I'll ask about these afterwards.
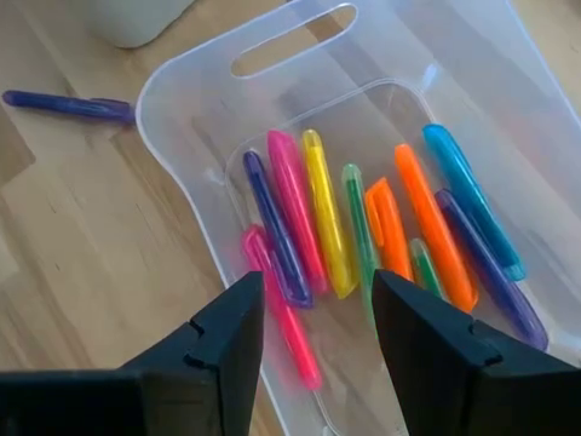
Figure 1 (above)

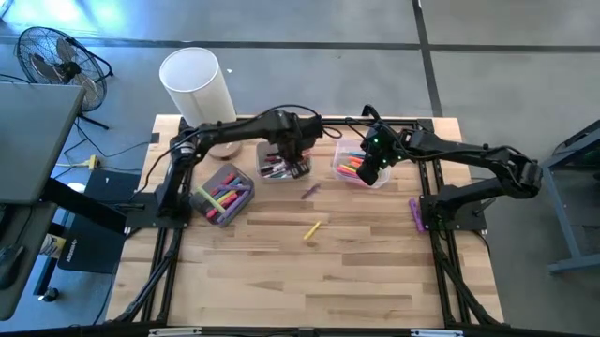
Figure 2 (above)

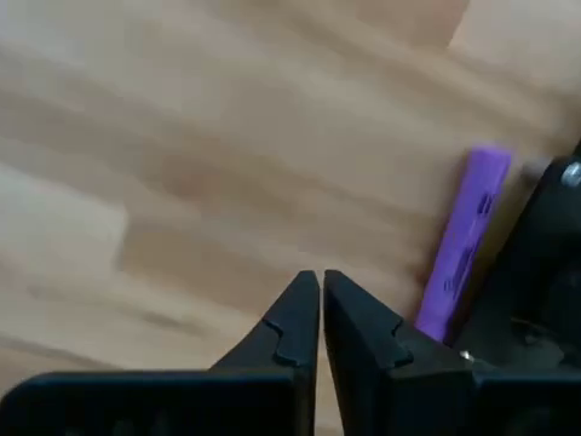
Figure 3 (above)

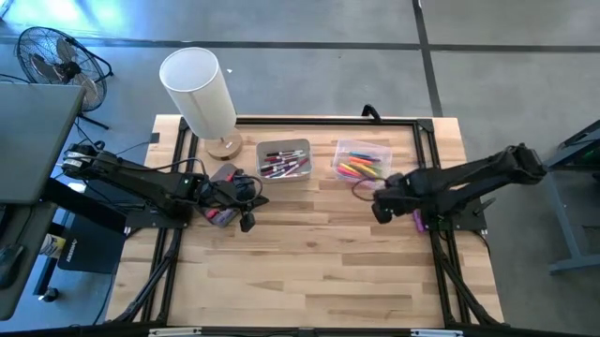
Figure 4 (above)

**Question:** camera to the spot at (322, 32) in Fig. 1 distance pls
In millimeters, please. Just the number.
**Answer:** 225

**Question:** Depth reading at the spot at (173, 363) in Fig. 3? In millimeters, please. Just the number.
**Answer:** 220

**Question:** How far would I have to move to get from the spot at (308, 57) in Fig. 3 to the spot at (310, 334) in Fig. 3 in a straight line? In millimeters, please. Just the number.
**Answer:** 152

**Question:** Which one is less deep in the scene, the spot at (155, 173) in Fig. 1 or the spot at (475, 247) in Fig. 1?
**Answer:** spot at (475, 247) in Fig. 1

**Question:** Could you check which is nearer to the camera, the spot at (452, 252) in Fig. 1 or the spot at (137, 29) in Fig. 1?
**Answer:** spot at (452, 252) in Fig. 1

